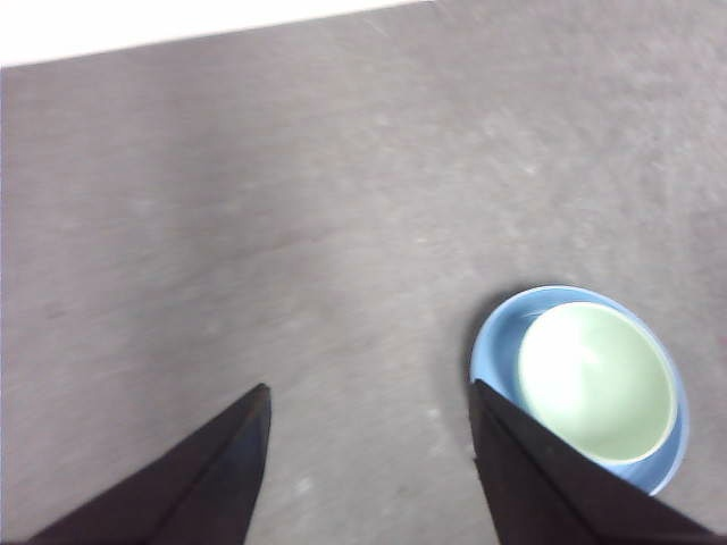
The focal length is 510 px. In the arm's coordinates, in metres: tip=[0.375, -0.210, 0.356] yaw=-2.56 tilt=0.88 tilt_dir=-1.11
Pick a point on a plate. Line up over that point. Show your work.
Plate: at (501, 335)
Where the gripper would land: (316, 516)
Error right in the picture ≈ 0.165 m
Error up in the picture ≈ 0.153 m
Picture right, in the arm's axes = (cos(yaw), sin(yaw)) = (cos(-2.56), sin(-2.56)) = (-0.836, -0.549)
Picture up, in the arm's axes = (-sin(yaw), cos(yaw)) = (0.549, -0.836)
Move = error right * picture right + error up * picture up = 0.165 * (-0.836, -0.549) + 0.153 * (0.549, -0.836) = (-0.054, -0.218) m
Goal = tip + move = (0.375, -0.210) + (-0.054, -0.218) = (0.321, -0.428) m
Distance to move = sqrt((-0.054)^2 + (-0.218)^2) = 0.225 m
Already lined up (within 0.02 m)? 0.225 >= 0.02, so no
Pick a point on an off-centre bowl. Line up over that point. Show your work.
Off-centre bowl: at (599, 380)
Where the gripper would land: (316, 516)
Error right in the picture ≈ 0.262 m
Error up in the picture ≈ 0.118 m
Picture right, in the arm's axes = (cos(yaw), sin(yaw)) = (cos(-2.56), sin(-2.56)) = (-0.836, -0.549)
Picture up, in the arm's axes = (-sin(yaw), cos(yaw)) = (0.549, -0.836)
Move = error right * picture right + error up * picture up = 0.262 * (-0.836, -0.549) + 0.118 * (0.549, -0.836) = (-0.154, -0.242) m
Goal = tip + move = (0.375, -0.210) + (-0.154, -0.242) = (0.221, -0.452) m
Distance to move = sqrt((-0.154)^2 + (-0.242)^2) = 0.287 m
Already lined up (within 0.02 m)? 0.287 >= 0.02, so no
